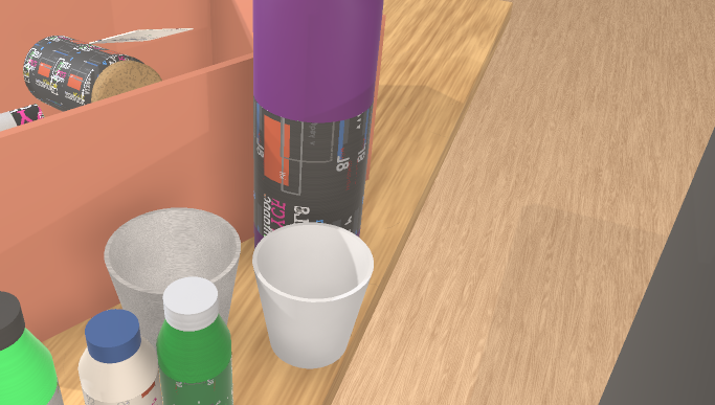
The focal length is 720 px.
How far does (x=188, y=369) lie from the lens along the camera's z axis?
1.315 ft

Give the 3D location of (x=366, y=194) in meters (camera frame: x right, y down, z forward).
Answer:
(0.009, -0.008, 0.693)

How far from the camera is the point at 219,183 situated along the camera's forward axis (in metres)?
0.56

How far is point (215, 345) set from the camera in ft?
1.33

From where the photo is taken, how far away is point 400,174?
0.73 metres

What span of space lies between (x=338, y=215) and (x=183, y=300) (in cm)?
17.6

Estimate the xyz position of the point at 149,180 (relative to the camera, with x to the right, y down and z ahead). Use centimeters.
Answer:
(-15.0, -1.6, 51.2)

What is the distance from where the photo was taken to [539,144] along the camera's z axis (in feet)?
8.45

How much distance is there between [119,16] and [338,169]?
343mm

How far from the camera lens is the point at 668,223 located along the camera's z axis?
7.383 feet

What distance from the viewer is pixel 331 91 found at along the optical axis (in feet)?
1.56

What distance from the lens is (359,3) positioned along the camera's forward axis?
0.45 meters

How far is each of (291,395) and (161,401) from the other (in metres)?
0.09

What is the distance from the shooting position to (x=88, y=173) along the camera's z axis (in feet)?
1.55

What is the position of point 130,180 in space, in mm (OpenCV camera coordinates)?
(-160, -15, 500)
